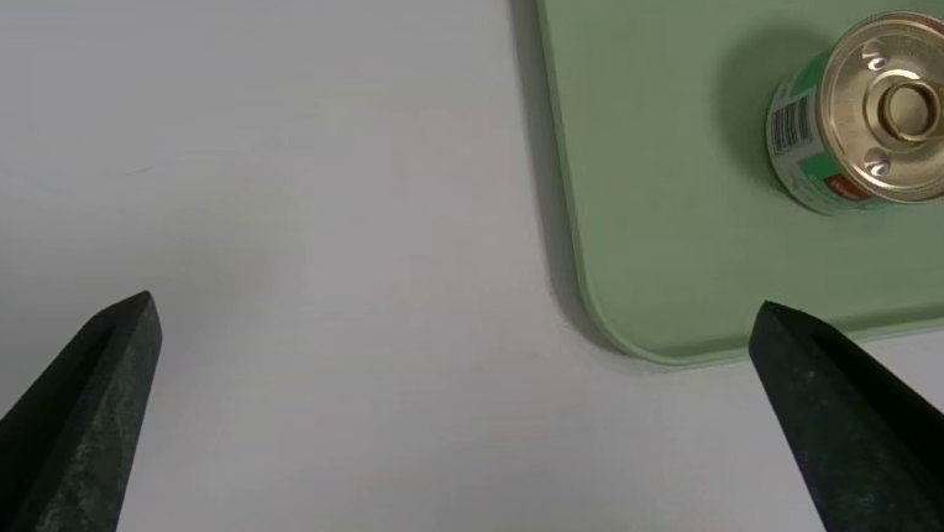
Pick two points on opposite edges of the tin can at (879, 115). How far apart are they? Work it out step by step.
Physical size ~ 6.3 cm
Edges: (870, 17), (887, 201)
Size in pixels = sqrt((887 - 870)**2 + (201 - 17)**2) = 185 px
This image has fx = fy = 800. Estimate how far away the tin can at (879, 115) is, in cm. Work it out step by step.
Distance = focal length * physical size / size in pixels = 800 * 6.3 / 185 = 27.2 cm
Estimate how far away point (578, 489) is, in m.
0.283
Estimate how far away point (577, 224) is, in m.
0.276
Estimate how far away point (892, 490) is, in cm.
8.7
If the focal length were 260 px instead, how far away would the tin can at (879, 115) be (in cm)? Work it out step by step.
Distance = focal length * physical size / size in pixels = 260 * 6.3 / 185 = 8.9 cm
